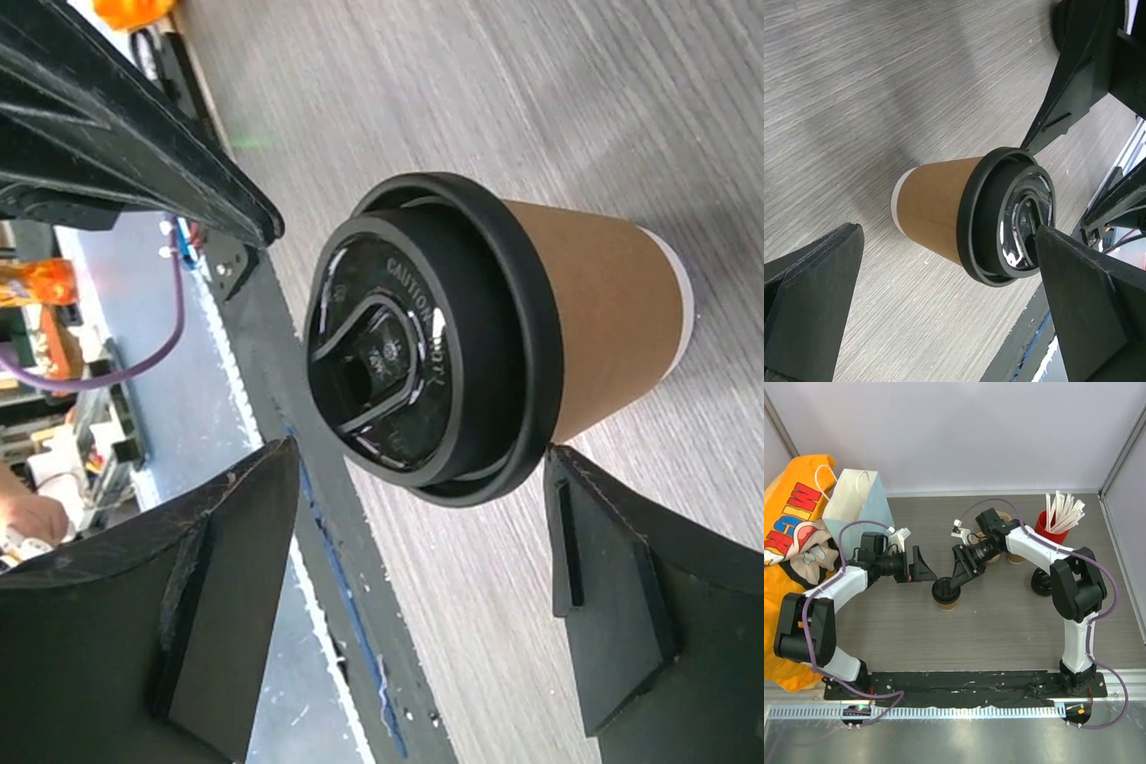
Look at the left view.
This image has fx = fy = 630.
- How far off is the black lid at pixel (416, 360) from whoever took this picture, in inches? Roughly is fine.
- approx. 6 inches
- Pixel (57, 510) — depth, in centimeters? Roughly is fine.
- approx. 92 centimeters
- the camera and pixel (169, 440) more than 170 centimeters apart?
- no
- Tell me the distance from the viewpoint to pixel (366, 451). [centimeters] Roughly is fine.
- approx. 17 centimeters
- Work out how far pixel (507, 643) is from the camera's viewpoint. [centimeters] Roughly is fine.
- approx. 30 centimeters
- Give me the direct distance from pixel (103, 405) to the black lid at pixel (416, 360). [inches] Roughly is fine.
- approx. 33 inches
